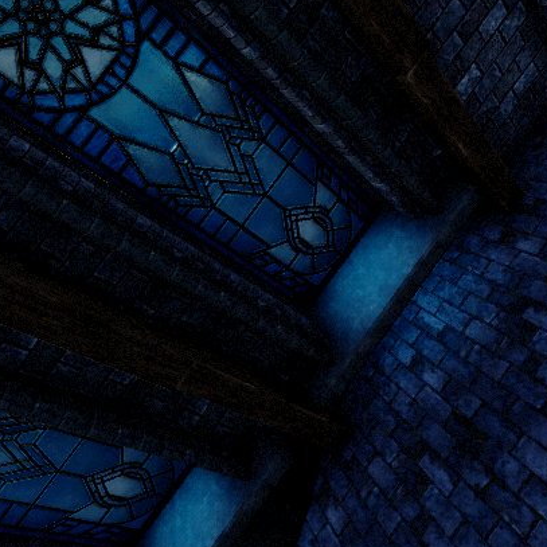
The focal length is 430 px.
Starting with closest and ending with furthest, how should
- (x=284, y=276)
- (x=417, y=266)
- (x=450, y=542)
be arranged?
(x=450, y=542) < (x=417, y=266) < (x=284, y=276)

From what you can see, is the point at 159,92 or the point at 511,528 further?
the point at 159,92

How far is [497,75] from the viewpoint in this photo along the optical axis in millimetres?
3842

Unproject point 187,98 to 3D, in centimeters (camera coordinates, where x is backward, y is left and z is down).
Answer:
(-337, 64, -136)

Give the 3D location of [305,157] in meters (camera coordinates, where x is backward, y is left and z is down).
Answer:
(-3.88, -0.31, -1.07)

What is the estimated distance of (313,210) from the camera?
4.09 m

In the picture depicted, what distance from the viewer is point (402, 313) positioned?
4417mm

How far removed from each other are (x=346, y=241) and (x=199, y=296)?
1.74 m

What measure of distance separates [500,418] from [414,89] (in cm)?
263

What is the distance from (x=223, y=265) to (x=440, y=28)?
9.13 ft

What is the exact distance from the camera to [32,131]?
312 cm

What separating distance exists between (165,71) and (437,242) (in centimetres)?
265

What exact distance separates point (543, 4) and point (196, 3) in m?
3.20

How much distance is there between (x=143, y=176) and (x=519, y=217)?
3.41 metres

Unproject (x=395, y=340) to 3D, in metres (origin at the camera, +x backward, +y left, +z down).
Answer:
(-4.32, -1.27, 0.68)

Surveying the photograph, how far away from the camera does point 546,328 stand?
10.5 feet

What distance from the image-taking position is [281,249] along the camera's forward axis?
4.11 metres

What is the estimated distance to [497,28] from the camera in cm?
366

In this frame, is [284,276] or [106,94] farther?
[284,276]

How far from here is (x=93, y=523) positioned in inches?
174

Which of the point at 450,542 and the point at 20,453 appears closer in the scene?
the point at 450,542

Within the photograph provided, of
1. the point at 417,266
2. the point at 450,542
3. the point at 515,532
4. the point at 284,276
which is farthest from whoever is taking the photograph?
the point at 284,276

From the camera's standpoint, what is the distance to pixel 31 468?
3.99m
